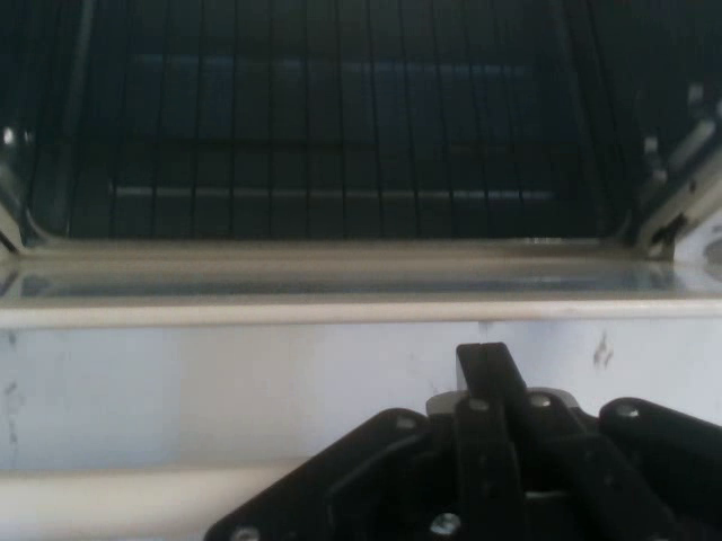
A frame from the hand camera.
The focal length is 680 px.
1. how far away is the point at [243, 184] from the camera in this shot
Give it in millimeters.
around 446 mm
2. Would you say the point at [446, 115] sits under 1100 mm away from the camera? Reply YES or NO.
YES
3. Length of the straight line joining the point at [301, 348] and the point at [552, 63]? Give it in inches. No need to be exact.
around 11 in
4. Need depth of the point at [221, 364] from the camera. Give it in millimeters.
around 437 mm
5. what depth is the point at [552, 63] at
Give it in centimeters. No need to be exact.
around 50 cm
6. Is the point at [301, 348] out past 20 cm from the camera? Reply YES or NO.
YES
